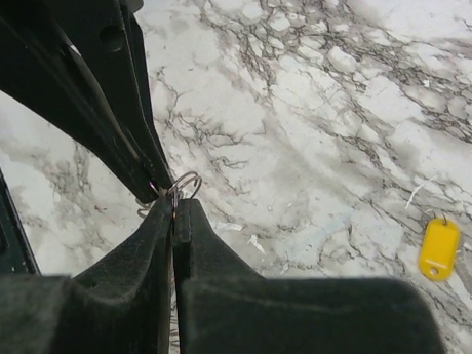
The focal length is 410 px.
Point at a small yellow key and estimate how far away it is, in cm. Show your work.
Pixel: (443, 233)
Opposite edges: (432, 279), (446, 219)
Size in pixels = √((446 - 432)² + (279 - 219)²) = 62 px
Real size ≈ 4.8 cm
Depth = focal length · real size / size in pixels = 410 · 4.8 / 62 = 31.7 cm
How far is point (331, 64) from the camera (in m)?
0.419
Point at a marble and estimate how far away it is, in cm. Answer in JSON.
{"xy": [336, 69], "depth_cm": 41.4}
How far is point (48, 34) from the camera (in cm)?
12.2
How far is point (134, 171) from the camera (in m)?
0.163
